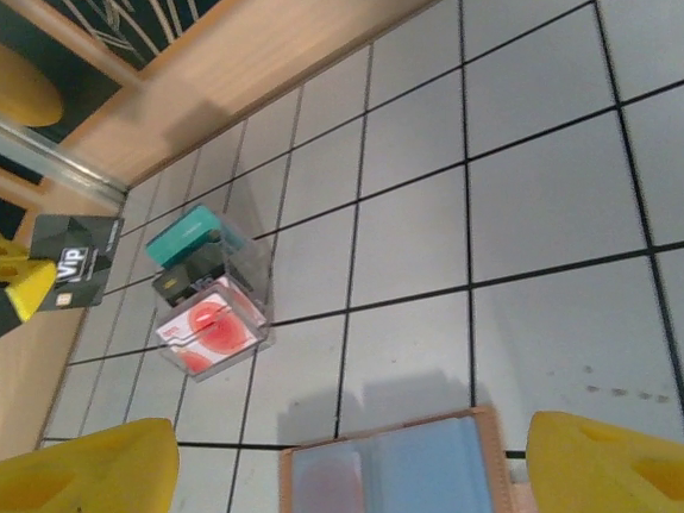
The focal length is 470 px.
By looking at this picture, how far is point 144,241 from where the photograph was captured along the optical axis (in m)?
0.660

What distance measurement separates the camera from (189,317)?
1.320 feet

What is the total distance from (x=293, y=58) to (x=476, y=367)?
44.5cm

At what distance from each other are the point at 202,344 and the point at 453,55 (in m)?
0.331

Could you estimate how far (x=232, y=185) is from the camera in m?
0.562

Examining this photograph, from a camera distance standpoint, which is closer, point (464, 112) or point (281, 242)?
point (464, 112)

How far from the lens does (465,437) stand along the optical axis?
0.254m

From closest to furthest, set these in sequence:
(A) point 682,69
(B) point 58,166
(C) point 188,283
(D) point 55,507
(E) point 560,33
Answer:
(D) point 55,507
(A) point 682,69
(E) point 560,33
(C) point 188,283
(B) point 58,166

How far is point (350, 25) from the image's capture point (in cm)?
52.2

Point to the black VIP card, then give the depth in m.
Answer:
(74, 261), 0.314 m

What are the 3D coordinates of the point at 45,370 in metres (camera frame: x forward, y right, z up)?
(0.706, -0.454, -0.175)

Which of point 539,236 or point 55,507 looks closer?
point 55,507

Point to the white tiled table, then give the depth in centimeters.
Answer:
(553, 192), 29.0 centimeters

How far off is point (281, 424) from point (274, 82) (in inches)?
17.00

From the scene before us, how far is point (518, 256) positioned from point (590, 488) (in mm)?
232

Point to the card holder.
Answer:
(393, 483)

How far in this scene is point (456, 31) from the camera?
0.413 metres

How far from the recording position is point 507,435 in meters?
0.247

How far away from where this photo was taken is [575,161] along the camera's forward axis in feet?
0.950

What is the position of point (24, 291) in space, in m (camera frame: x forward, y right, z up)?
(0.284, -0.195, -0.021)
